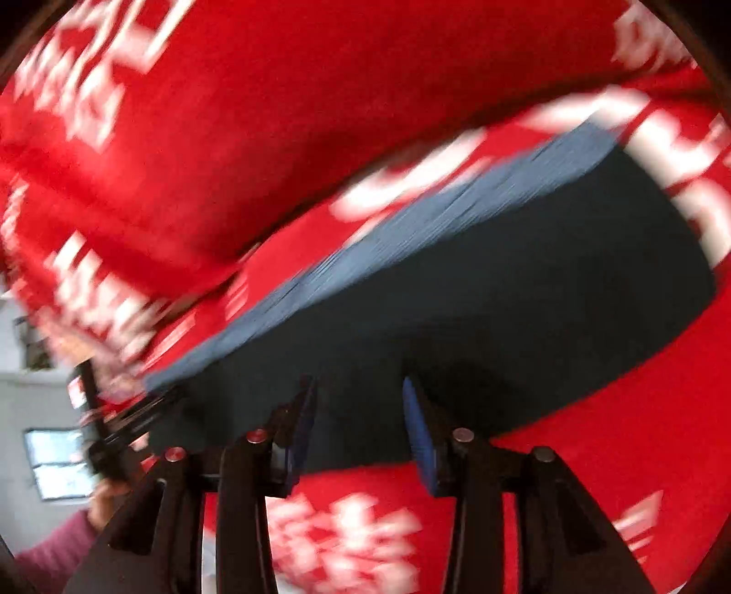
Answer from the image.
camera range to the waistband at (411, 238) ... 189 millimeters
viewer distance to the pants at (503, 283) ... 148 millimeters
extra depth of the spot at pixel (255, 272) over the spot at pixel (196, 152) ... 152 millimeters
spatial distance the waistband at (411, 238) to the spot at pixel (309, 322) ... 104 millimeters
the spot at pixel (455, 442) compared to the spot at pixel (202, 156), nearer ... The spot at pixel (455, 442)
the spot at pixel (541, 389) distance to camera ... 128 millimeters
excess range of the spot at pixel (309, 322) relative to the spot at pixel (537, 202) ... 86 millimeters
